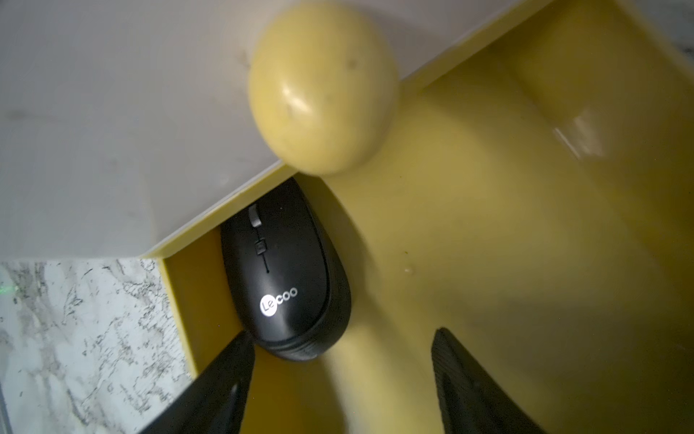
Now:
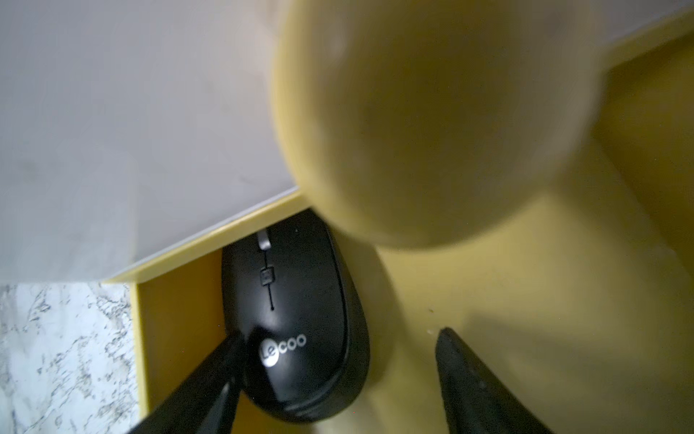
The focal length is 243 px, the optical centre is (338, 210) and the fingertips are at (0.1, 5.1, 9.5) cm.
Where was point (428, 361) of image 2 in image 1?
[407, 291]
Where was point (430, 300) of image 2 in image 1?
[404, 245]
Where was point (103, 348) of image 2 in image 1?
[136, 323]
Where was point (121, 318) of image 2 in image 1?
[148, 296]
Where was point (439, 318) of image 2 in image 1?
[414, 257]
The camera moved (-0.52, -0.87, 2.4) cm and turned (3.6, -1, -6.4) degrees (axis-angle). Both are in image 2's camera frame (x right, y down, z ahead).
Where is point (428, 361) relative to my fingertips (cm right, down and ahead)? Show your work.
In image 1: (407, 291)
Lens distortion: small
With the camera's turn undone = (407, 291) rotated by (-3.6, 1, 6.4) degrees = (403, 316)
Parallax in y = 316 - 361 = -45 px
Pixels from centre = 316 - 210 = 106 px
Depth = (focal length * move down - pixels from centre * move ahead) / parallax = (243 * (-0.87) - 106 * 2.4) / (-45) = (-211.41 - 254.4) / (-45) = -465.81 / (-45) = 10.4 cm
Right of the camera ≈ 3.9 cm
Down from the camera ≈ 6.1 cm
From the fingertips = (right, down, depth) - fingertips = (3.9, 6.1, 10.4) - (0.1, 5.1, 9.5) = (3.8, 1.0, 0.9) cm
Between the fingers? maybe
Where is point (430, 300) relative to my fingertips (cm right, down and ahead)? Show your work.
In image 1: (404, 245)
Lens distortion: small, but non-square pixels can throw off triangulation
Estimated depth ≈ 11.2 cm
Right of the camera ≈ 4.3 cm
Down from the camera ≈ 3.9 cm
From the fingertips = (right, down, depth) - fingertips = (4.3, 3.9, 11.2) - (0.1, 5.1, 9.5) = (4.2, -1.2, 1.7) cm
Between the fingers? no
